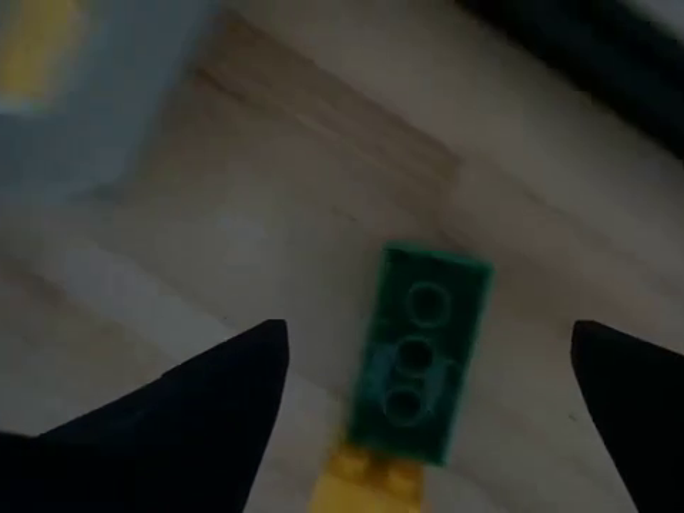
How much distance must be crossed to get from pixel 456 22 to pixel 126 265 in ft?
0.471

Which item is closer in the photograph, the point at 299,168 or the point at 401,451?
the point at 401,451

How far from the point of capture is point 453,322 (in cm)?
13.6

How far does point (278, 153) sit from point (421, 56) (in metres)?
0.058

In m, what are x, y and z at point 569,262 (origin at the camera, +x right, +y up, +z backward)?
(0.077, -0.002, -0.150)

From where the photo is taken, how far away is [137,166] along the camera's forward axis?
17.1cm

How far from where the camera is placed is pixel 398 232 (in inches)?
6.24

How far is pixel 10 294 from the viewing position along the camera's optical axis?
0.184m

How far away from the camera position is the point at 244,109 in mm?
163

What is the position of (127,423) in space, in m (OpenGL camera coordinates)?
(-0.028, -0.022, -0.063)

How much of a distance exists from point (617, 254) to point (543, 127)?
50 mm

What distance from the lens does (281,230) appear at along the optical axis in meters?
0.165

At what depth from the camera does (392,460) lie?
0.141 meters

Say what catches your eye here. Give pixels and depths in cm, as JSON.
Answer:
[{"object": "yellow block", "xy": [371, 479], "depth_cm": 13.8}]

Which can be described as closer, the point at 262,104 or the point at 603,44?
the point at 603,44

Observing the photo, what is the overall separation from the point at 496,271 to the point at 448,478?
78 mm

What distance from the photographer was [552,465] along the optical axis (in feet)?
0.516
